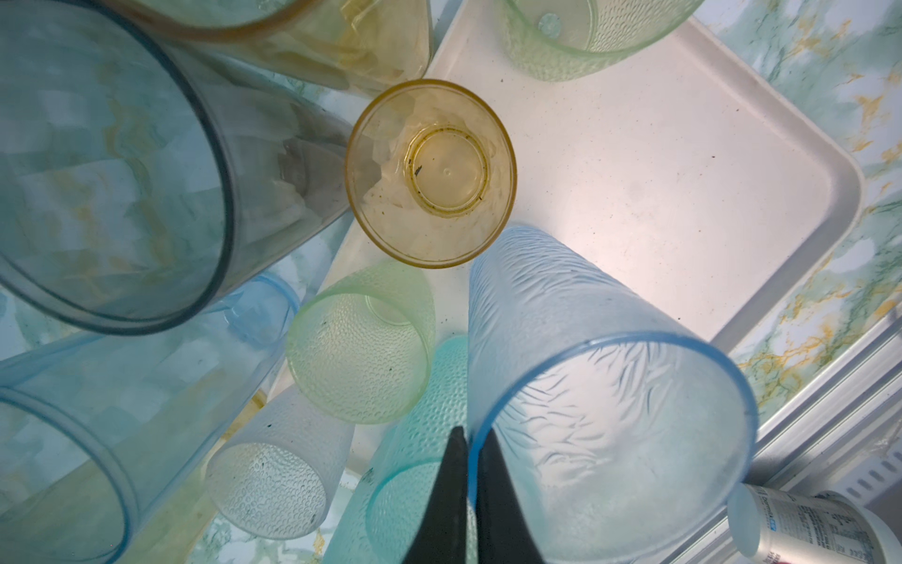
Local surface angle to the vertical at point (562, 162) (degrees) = 89
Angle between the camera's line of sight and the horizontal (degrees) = 69
